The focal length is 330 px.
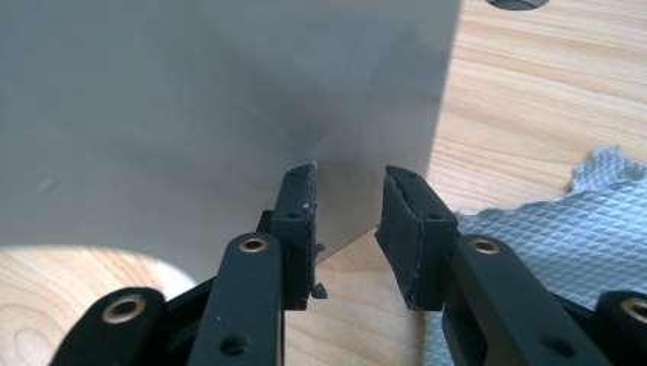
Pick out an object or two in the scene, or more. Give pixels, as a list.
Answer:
- grey textured mat (551,229)

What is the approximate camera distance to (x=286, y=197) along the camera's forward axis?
8.7cm

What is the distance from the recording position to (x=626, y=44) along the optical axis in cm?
21.7

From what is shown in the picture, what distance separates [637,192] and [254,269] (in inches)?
4.89

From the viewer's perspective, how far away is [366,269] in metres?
0.16

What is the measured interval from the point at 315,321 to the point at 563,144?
163 mm

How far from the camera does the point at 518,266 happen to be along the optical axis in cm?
6.6

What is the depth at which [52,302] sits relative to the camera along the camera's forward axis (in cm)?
17.2

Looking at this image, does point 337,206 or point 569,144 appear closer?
point 337,206

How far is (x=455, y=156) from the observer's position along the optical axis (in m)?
0.19

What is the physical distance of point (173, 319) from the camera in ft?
0.21

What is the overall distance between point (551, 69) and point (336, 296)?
0.658 feet

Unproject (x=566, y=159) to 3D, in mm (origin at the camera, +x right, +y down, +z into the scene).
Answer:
(131, -13, 175)

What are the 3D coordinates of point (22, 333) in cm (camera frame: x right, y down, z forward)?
(-15.0, 7.5, 16.5)

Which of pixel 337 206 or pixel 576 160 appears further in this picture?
pixel 576 160

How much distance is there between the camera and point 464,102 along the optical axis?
0.21 m

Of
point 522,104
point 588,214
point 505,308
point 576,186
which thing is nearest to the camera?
point 505,308
